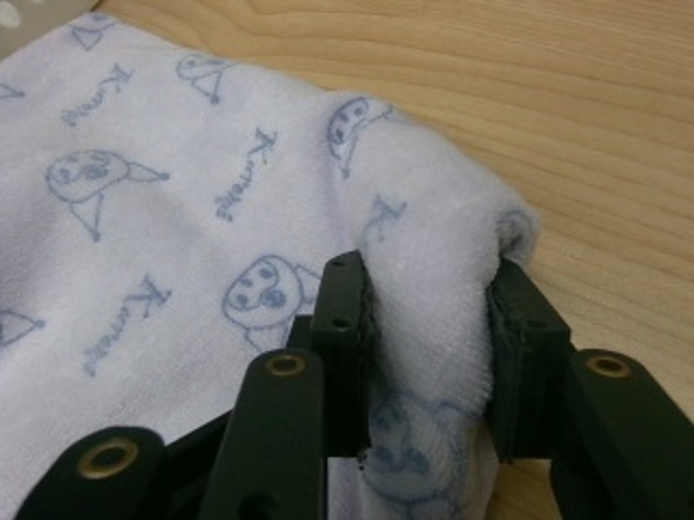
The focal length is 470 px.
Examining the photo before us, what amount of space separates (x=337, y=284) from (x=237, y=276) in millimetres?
34

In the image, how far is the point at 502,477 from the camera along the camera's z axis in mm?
90

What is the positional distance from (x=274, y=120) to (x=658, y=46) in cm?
11.6

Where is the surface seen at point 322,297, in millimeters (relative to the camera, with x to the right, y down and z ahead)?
(-4, 6, 81)

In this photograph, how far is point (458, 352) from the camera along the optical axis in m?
0.08

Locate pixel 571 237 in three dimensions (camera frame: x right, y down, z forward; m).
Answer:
(0.058, -0.006, 0.118)

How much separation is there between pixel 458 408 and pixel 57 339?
89mm

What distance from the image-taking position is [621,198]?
4.68 inches

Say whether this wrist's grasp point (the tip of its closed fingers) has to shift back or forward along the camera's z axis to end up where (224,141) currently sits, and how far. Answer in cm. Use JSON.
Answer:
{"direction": "forward", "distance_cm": 2.5}

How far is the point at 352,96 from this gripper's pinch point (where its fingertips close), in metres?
0.05

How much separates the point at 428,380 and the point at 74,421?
74 millimetres

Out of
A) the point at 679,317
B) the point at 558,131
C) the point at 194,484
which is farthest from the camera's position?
the point at 558,131

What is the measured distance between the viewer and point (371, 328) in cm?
8.6

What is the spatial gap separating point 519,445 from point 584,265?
0.198 ft

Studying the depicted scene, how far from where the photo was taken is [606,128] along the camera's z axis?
5.05 inches

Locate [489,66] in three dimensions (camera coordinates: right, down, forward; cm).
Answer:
(4.6, -6.2, 14.8)

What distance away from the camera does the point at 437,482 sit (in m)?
0.08

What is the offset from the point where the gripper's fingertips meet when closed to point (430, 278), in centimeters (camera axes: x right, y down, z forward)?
(-0.1, -0.3, -2.8)

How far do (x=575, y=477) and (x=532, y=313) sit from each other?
0.078ft

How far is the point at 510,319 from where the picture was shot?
7.2 cm

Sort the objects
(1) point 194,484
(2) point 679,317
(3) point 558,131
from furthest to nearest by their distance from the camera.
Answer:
(3) point 558,131
(2) point 679,317
(1) point 194,484

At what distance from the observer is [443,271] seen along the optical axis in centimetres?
8.3

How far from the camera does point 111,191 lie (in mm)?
131

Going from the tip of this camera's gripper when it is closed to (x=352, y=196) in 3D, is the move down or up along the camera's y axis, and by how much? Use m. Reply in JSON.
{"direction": "up", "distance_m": 0.020}

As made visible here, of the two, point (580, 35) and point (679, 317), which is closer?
point (679, 317)

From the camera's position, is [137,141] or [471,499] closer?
[471,499]

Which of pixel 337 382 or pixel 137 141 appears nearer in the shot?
pixel 337 382
